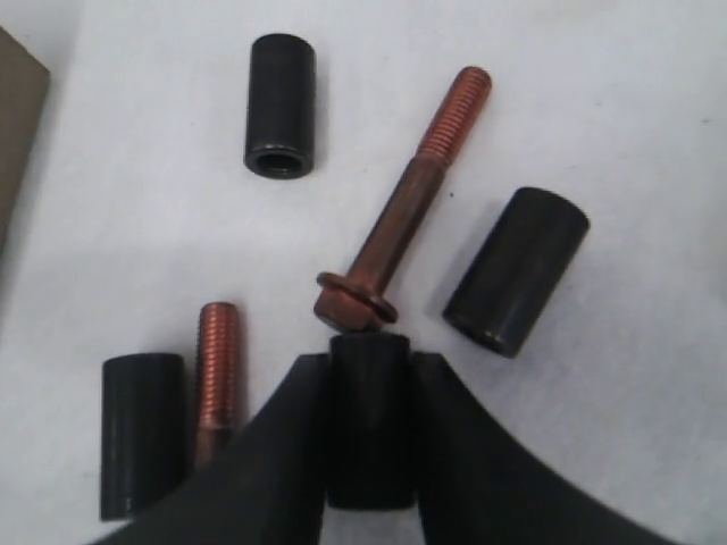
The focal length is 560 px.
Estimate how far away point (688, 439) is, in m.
0.112
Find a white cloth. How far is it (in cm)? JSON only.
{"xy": [636, 136], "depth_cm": 13.0}
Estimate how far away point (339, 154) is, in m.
0.143
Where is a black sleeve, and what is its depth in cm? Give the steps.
Position in the image: (369, 437)
Endpoints: (370, 333), (370, 510)
Size in pixels = 510 − 333 = 177 px
Real size ≈ 3.2 cm
Depth = focal length × real size / size in pixels = 560 × 3.2 / 177 = 10.1 cm
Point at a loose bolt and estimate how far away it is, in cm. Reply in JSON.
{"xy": [399, 217], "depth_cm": 12.4}
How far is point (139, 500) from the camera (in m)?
0.114
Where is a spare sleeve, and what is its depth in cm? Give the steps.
Position in the image: (516, 269)
Endpoints: (474, 341), (559, 197)
Size in pixels = √((559 − 474)² + (341 − 197)²) = 167 px
Real size ≈ 3.4 cm
Depth = focal length × real size / size in pixels = 560 × 3.4 / 167 = 11.4 cm
